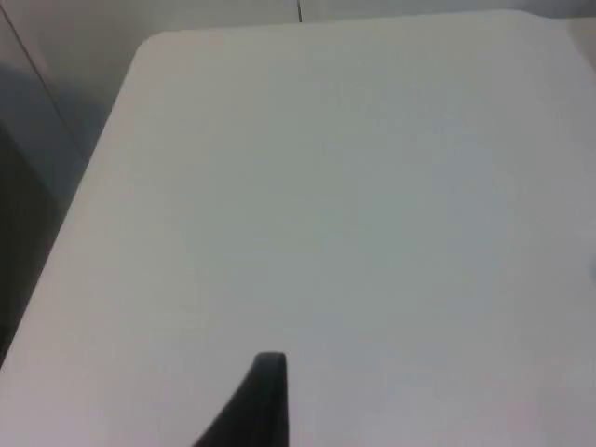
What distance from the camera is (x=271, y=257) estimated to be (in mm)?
511

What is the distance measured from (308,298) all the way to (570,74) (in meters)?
0.39

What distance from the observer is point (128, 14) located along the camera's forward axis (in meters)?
0.77

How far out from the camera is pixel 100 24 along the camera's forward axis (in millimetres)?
783

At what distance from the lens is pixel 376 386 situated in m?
0.42

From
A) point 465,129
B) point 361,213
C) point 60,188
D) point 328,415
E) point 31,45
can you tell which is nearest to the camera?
point 328,415

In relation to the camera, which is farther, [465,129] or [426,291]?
[465,129]

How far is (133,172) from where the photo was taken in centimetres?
60.5

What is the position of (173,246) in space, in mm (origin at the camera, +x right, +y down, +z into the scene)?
(-119, 12, 532)

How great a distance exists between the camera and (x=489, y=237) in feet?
1.64

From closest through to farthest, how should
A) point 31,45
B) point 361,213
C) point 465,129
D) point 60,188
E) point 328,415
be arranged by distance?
point 328,415 < point 361,213 < point 465,129 < point 31,45 < point 60,188

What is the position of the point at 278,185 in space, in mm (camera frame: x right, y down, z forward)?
(-23, -48, 568)

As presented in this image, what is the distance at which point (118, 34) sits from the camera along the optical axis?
31.22 inches

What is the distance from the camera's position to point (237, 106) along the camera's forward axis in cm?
65.8

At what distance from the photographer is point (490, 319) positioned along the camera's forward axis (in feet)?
1.47

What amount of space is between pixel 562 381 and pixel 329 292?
18.6 centimetres

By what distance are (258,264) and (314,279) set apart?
53 millimetres

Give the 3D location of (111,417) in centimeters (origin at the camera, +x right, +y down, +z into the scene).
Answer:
(-14.2, 13.8, 43.1)

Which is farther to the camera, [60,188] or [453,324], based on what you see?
[60,188]

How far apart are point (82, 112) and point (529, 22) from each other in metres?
0.66

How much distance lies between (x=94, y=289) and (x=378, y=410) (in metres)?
0.27

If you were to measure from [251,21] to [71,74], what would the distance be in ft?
0.96

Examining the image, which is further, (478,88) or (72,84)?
(72,84)
